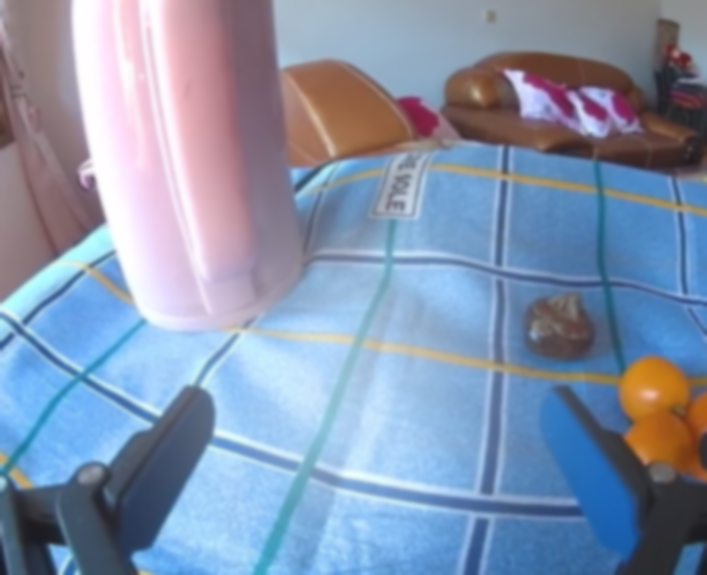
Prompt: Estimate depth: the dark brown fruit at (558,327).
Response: approximately 0.189 meters

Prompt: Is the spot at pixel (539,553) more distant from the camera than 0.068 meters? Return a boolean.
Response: true

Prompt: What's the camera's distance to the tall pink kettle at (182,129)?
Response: approximately 0.121 meters

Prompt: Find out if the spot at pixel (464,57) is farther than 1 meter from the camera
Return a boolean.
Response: true

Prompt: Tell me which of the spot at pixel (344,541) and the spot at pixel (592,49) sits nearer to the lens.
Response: the spot at pixel (344,541)

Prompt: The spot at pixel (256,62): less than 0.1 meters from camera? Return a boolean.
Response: false

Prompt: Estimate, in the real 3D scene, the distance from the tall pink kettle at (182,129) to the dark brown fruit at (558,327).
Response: approximately 0.199 meters

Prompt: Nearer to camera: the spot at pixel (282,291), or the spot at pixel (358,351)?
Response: the spot at pixel (358,351)

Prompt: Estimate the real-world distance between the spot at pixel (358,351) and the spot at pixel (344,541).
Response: approximately 0.104 meters

